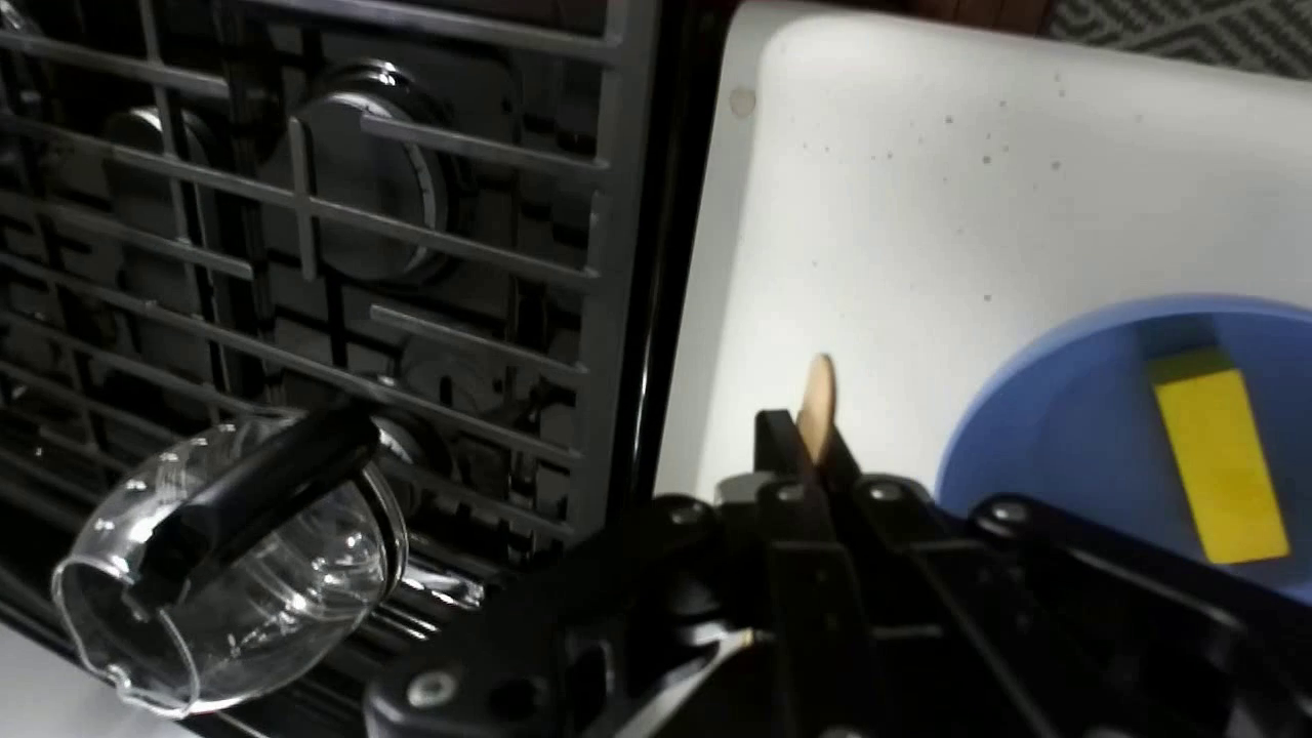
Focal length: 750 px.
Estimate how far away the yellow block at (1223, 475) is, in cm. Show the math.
Real span ~ 8.5 cm
Endpoints: (1190, 354), (1247, 560)
Apparent span = sqrt((1247 - 1190)**2 + (560 - 354)**2) = 214 px
Distance = focal length * real span / apparent span = 750 * 8.5 / 214 = 29.8 cm
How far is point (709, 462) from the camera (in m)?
0.420
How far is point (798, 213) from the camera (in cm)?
34.9
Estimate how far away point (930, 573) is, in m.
0.098
